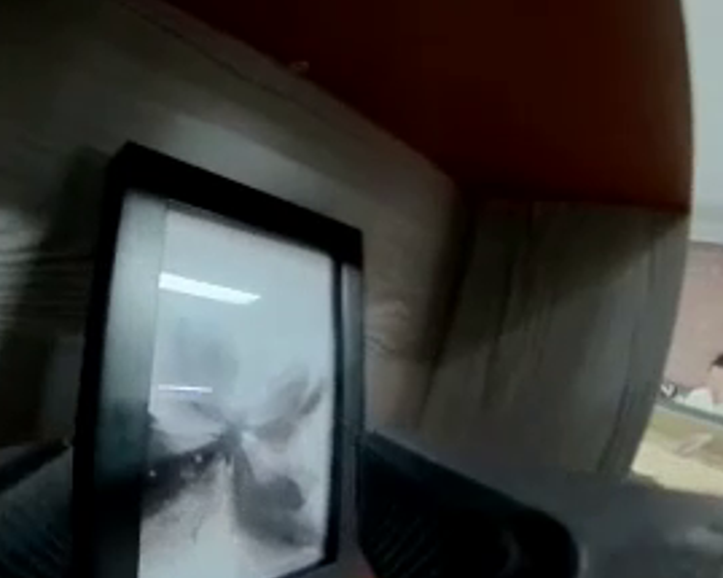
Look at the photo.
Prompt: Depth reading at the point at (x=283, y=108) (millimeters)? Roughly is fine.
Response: 156

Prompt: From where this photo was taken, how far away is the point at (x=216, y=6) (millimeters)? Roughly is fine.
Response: 112

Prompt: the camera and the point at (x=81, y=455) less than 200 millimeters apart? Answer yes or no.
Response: yes

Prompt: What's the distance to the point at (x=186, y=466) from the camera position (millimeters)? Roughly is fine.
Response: 104

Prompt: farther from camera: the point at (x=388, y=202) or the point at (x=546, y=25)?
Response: point at (x=388, y=202)

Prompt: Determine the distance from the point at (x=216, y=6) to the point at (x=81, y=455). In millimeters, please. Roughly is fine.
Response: 151

